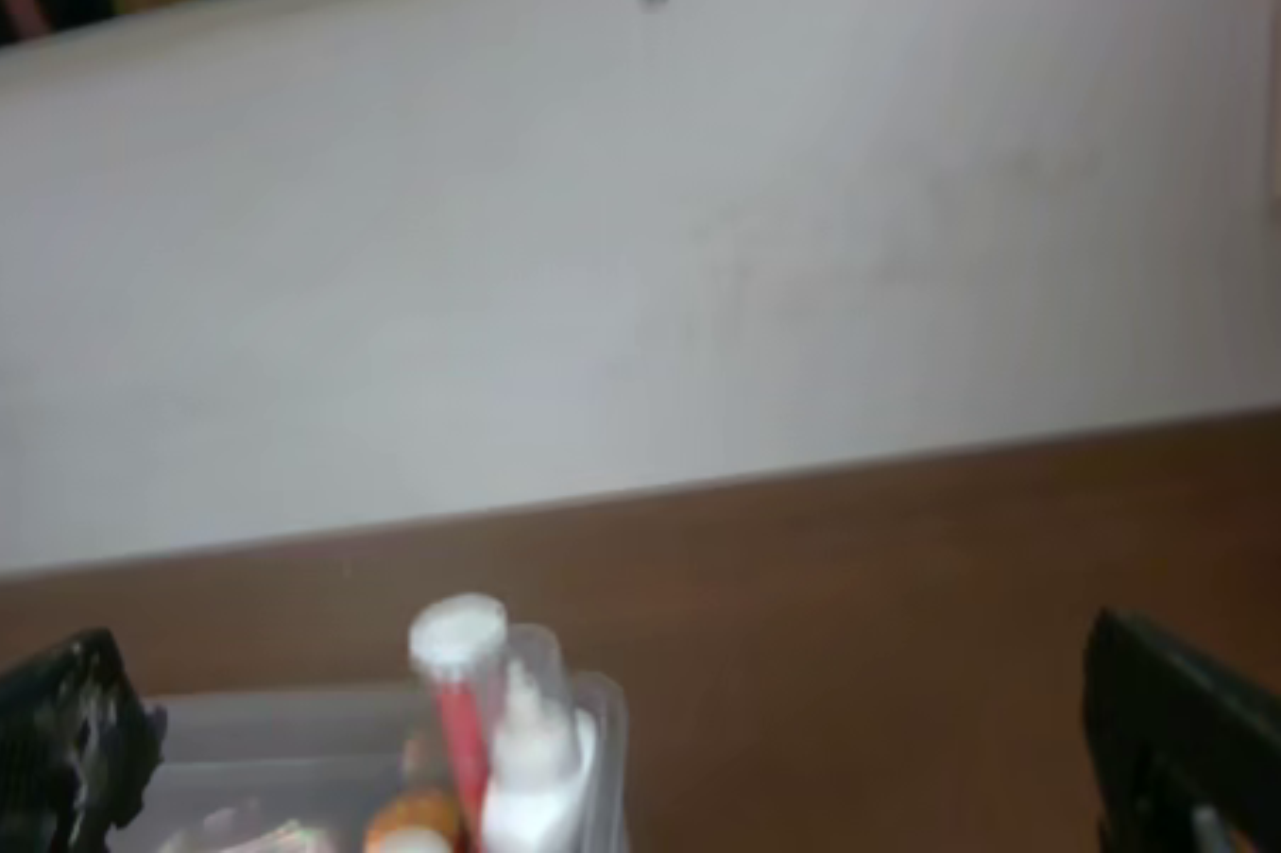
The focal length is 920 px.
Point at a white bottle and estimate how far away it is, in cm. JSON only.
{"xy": [542, 741], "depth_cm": 28.3}
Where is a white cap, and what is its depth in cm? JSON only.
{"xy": [460, 624], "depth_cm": 30.7}
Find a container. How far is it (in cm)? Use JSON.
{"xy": [279, 758], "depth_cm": 37.2}
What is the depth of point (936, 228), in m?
0.585
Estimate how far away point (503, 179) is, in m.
0.605
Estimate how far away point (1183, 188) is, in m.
0.560
